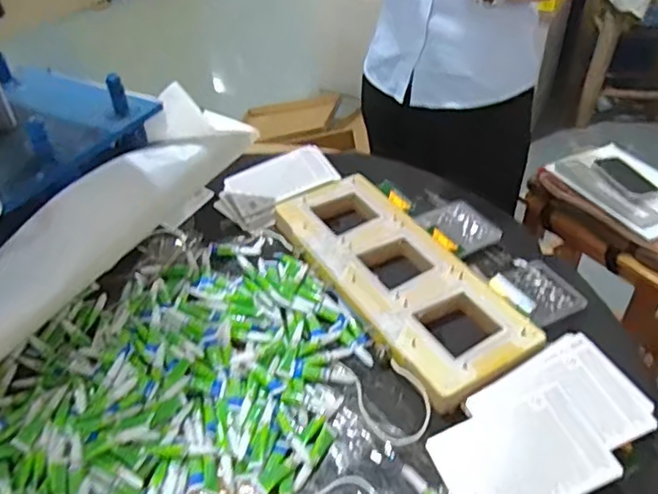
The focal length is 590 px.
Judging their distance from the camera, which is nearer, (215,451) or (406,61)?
(215,451)

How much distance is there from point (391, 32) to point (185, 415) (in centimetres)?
77.7

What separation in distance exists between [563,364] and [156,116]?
617 millimetres

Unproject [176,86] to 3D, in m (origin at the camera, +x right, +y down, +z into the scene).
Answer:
(-0.211, -0.221, 0.809)

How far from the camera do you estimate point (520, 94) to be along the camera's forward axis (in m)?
1.097

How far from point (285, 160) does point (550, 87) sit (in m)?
2.088

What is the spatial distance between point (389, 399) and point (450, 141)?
2.103 ft

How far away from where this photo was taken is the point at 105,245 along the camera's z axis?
2.307ft

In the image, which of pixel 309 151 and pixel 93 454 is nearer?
pixel 93 454

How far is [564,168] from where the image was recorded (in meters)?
1.315

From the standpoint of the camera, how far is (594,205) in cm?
120.0

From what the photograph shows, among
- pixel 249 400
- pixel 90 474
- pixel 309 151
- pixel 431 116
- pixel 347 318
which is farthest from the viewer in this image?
pixel 431 116

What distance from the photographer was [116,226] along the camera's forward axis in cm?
71.9

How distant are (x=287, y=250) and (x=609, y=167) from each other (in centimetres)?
81.2

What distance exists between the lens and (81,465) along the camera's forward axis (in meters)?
0.629

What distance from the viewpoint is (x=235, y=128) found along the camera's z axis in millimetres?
893

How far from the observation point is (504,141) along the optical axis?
3.812 feet

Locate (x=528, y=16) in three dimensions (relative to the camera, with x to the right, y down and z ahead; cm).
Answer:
(34.5, -39.9, 101.5)

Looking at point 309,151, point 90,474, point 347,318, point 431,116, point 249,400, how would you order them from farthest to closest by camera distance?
1. point 431,116
2. point 309,151
3. point 347,318
4. point 249,400
5. point 90,474

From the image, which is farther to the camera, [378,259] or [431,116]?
[431,116]

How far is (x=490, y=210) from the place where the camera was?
102.0cm

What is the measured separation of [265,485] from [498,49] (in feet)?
2.608

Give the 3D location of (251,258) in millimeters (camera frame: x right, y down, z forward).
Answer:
(-118, 17, 889)
